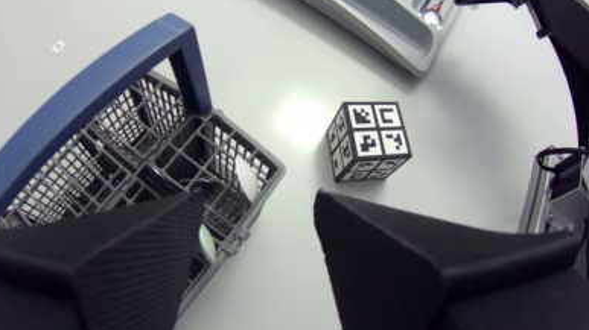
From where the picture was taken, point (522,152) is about 17 in away.
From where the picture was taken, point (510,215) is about 15 in away.
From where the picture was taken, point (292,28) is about 17 in away.
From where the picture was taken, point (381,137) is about 12 in away.
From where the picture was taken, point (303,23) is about 17 in away.
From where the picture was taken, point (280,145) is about 14 in away.
